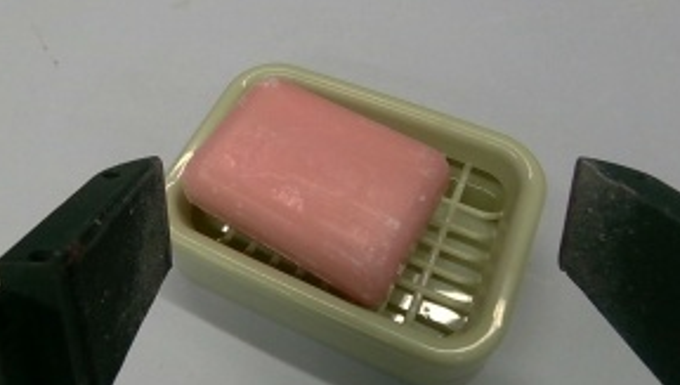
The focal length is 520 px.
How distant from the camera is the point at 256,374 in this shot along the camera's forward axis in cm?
17.7

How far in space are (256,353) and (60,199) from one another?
107 millimetres

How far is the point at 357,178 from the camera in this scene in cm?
16.0

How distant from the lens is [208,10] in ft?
0.862

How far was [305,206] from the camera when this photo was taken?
0.514ft

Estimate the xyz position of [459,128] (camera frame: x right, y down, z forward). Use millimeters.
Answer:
(43, -23, 185)

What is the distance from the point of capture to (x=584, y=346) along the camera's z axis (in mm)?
180

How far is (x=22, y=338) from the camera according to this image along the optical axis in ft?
0.213

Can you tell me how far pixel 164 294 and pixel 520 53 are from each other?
0.191 m

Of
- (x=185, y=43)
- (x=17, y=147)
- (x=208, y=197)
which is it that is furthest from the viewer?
(x=185, y=43)

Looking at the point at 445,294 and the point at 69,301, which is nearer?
the point at 69,301

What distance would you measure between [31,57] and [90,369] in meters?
0.236

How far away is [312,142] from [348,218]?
2.9 cm

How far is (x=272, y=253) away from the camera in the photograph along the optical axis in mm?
168

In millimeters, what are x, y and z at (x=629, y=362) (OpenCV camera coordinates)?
(97, 57, 177)

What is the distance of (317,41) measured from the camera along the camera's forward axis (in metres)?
0.250

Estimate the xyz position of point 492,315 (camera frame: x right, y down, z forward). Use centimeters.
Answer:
(4.4, 3.6, 15.4)

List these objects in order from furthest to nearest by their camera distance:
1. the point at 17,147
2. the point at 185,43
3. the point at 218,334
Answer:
the point at 185,43, the point at 17,147, the point at 218,334

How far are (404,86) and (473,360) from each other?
129 millimetres

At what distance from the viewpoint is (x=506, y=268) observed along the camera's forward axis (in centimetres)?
16.0

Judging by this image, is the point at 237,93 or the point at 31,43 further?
the point at 31,43

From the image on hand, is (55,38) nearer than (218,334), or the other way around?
(218,334)

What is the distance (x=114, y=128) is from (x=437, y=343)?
0.550ft
